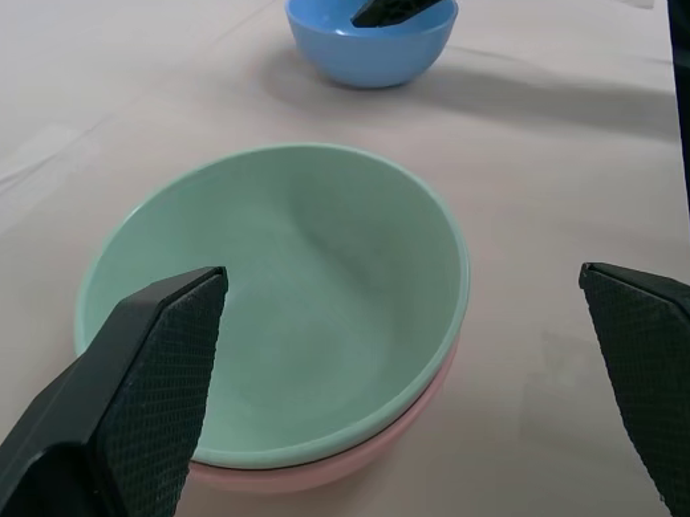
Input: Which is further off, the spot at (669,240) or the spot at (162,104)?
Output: Seen from the camera, of the spot at (669,240) and the spot at (162,104) the further one is the spot at (162,104).
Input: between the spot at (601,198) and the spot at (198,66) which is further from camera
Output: Between the spot at (601,198) and the spot at (198,66), the greater distance from the camera belongs to the spot at (198,66).
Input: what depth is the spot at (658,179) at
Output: The spot at (658,179) has a depth from the camera of 32.5 centimeters.
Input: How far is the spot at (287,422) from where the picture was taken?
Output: The distance between the lens and the spot at (287,422) is 21.1 centimeters.
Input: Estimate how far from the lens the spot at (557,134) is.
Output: From where the picture was taken, the spot at (557,134) is about 36.2 centimeters away.
